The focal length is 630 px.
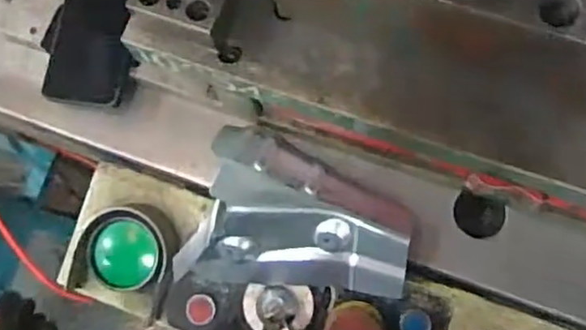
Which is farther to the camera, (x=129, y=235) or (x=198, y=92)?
(x=129, y=235)

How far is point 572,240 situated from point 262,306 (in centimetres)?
30.3

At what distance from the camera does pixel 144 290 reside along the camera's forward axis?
2.057 feet

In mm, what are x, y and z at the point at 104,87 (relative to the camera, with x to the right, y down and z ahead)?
(-184, -79, 626)

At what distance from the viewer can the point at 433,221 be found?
61.0 centimetres

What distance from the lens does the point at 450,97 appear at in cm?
48.3

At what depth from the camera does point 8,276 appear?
3.589 ft

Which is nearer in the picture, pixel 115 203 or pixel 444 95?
pixel 444 95

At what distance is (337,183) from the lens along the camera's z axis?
59.0 cm

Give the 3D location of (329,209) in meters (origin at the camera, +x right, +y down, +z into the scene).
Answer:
(0.035, 0.039, 0.574)

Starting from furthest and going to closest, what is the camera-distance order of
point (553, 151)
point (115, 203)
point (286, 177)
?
point (115, 203)
point (286, 177)
point (553, 151)

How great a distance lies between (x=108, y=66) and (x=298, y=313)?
1.007 feet

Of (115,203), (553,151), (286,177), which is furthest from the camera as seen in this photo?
(115,203)

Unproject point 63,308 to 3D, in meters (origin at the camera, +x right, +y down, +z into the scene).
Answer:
(-0.448, 0.278, 1.287)

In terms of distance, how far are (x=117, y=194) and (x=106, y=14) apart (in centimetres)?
18.0

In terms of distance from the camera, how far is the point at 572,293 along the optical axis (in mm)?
601

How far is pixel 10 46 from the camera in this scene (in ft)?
2.173

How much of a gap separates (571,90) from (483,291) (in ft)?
0.787

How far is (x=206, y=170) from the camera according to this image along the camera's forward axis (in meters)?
0.647

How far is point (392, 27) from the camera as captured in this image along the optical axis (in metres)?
0.486

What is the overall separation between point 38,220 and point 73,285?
1.669 feet

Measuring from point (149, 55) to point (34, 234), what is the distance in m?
0.684

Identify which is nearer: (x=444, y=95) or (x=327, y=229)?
(x=444, y=95)
